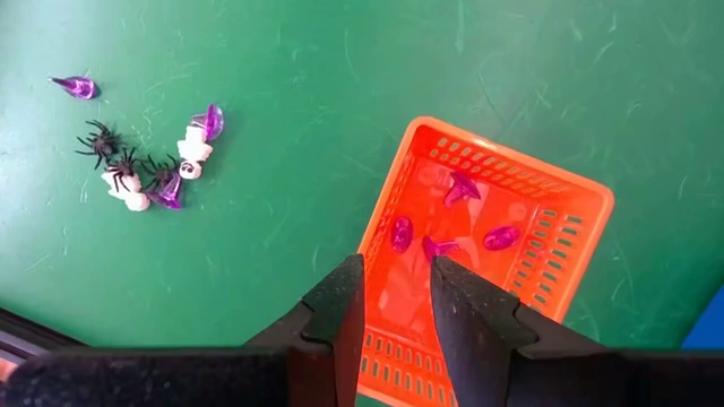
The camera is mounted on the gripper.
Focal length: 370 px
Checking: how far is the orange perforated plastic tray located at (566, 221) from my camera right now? approximately 8.3 in
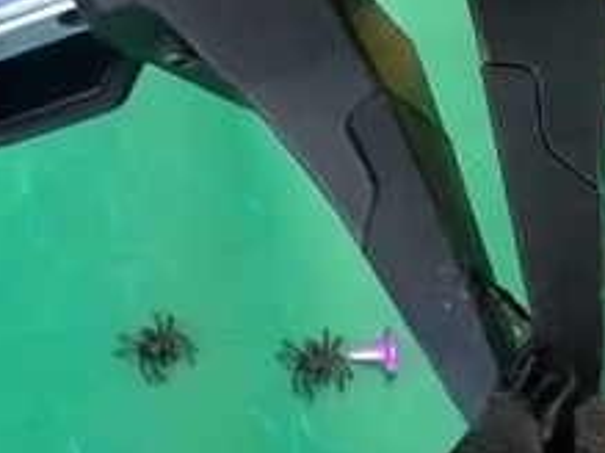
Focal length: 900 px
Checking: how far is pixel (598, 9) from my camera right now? approximately 3.9 in
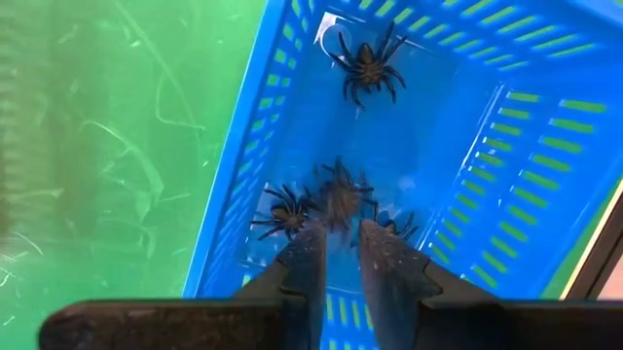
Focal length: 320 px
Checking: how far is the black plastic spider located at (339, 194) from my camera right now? approximately 5.8 in
